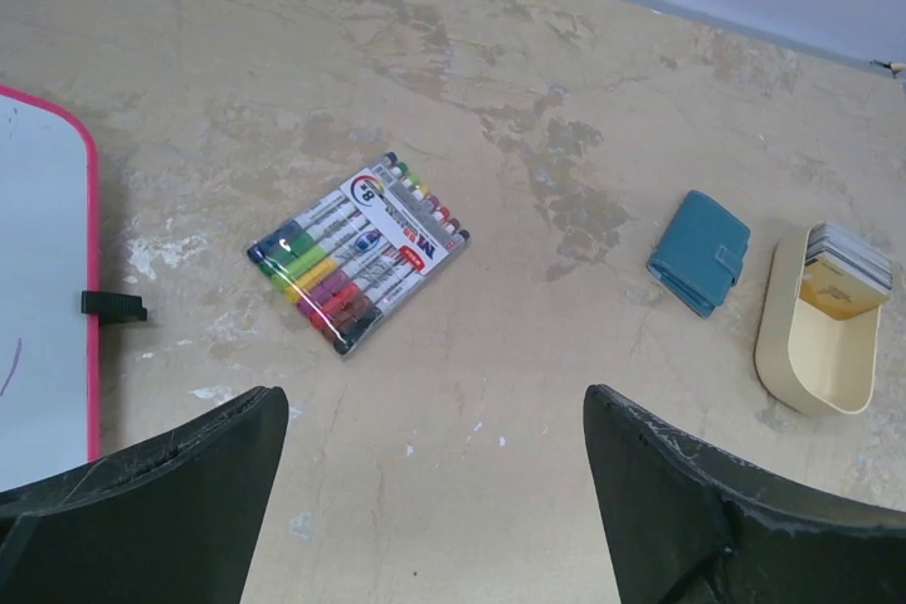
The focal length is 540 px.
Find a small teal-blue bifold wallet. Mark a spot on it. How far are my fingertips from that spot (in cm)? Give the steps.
Where the fingertips would meet: at (432, 398), depth ≈ 14.8 cm
Small teal-blue bifold wallet: at (695, 261), depth ≈ 49.2 cm
Forward = object depth - fingertip depth = 49.2 - 14.8 = 34.4 cm
Right of the fingertips ≈ 22.1 cm
Down from the fingertips ≈ -6.7 cm
Straight-line distance = √(forward² + right² + down²) = √(34.4² + 22.1² + (-6.7)²) = 41.4 cm
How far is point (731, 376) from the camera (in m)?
0.494
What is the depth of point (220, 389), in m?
0.352
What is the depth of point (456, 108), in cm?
47.6
